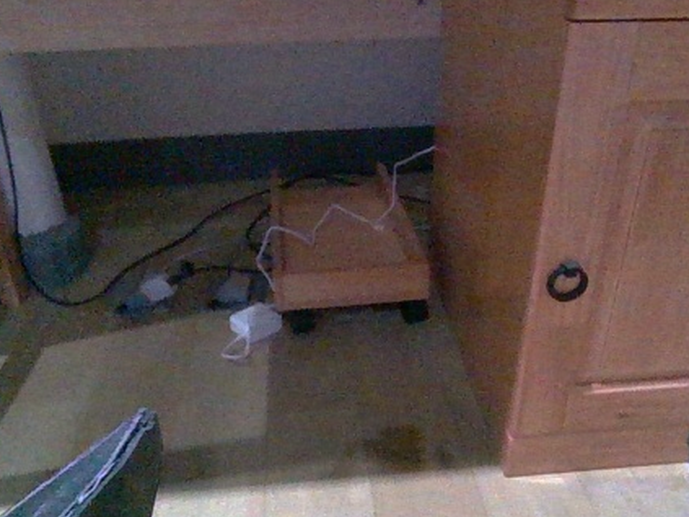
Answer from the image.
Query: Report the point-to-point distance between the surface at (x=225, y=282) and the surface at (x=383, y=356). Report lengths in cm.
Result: 38.5 cm
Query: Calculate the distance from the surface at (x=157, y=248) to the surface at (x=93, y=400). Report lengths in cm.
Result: 49.2 cm
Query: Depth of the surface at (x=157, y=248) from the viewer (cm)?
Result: 140.7 cm
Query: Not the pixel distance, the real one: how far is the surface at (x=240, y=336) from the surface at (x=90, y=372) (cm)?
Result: 24.4 cm
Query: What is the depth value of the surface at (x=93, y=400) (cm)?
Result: 97.5 cm
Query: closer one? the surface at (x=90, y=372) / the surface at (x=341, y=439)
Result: The surface at (x=341, y=439)
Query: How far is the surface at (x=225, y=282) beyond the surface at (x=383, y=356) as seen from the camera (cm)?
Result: 22.5 cm
